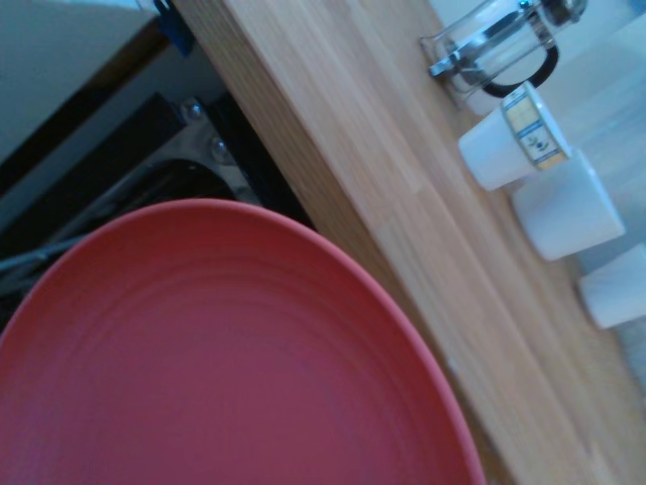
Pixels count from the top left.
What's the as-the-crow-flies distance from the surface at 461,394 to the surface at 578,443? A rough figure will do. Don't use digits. One hundred fifty-one millimetres.
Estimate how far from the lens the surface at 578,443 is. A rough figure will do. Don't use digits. Four hundred eleven millimetres.
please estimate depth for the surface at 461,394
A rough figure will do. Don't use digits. Three hundred thirteen millimetres.
